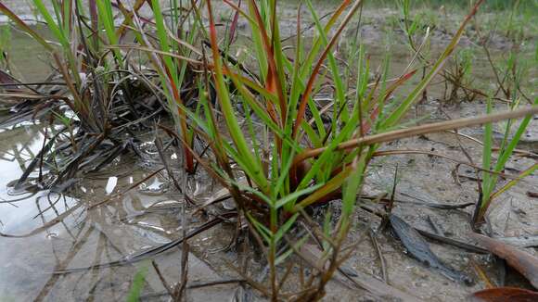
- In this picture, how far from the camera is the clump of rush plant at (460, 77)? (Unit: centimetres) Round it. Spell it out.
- Ninety-nine centimetres.
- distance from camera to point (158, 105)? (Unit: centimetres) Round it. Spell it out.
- Eighty-nine centimetres.
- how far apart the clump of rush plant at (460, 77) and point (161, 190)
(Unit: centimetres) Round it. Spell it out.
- Fifty-four centimetres.
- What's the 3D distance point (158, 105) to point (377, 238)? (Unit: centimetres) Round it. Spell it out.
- Forty-one centimetres.
